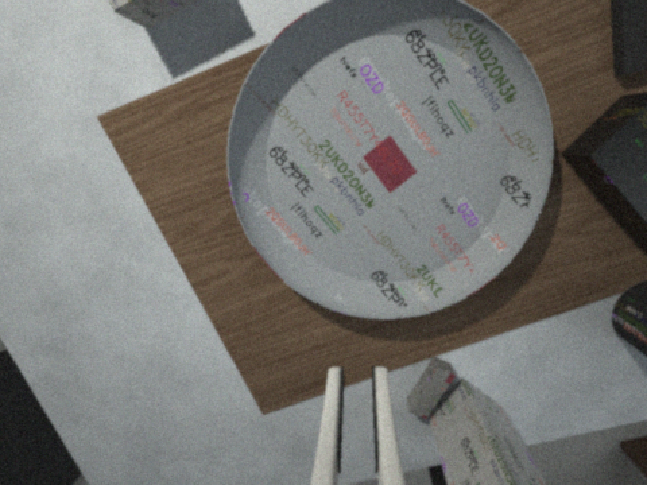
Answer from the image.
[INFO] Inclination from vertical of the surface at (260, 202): 54 degrees
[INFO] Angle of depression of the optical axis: 73 degrees
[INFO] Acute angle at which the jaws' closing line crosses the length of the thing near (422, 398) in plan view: 63 degrees
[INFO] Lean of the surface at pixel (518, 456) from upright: 0 degrees
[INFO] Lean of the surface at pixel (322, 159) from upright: 90 degrees
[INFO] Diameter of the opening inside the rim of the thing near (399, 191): 27.3 centimeters
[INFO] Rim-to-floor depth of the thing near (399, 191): 2.7 centimeters
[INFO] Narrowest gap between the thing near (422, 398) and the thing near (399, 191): 7.3 centimeters
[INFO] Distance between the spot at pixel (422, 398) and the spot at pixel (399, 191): 22.1 centimeters
